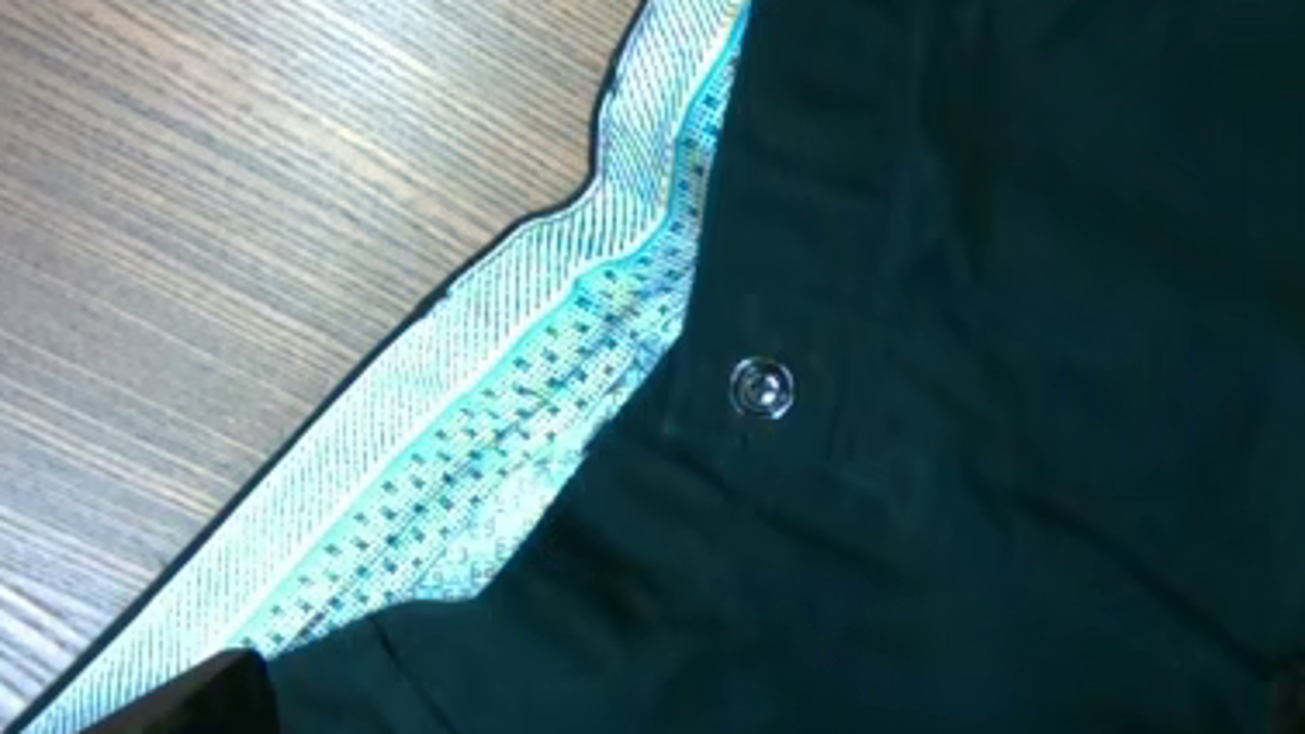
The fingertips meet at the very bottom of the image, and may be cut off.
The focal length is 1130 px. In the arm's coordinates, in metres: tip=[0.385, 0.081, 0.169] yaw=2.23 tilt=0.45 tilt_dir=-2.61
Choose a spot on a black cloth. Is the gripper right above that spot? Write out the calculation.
Black cloth: pixel (1299, 233)
Going straight down, the gripper lands at: (734, 446)
Error right in the picture ≈ 0.144 m
Error up in the picture ≈ 0.053 m
Picture right, in the arm's axes = (cos(yaw), sin(yaw)) = (cos(2.23), sin(2.23)) = (-0.612, 0.790)
Picture up, in the arm's axes = (-sin(yaw), cos(yaw)) = (-0.790, -0.612)
Move = error right × picture right + error up × picture up = 0.144 × (-0.612, 0.790) + 0.053 × (-0.790, -0.612) = (-0.130, 0.081) m
New position = tip + move = (0.385, 0.081) + (-0.130, 0.081) = (0.255, 0.162) m
Length of the move = √((-0.130)² + 0.081²) = 0.153 m
Lined up (within 0.02 m)? 0.153 ≥ 0.02, so no
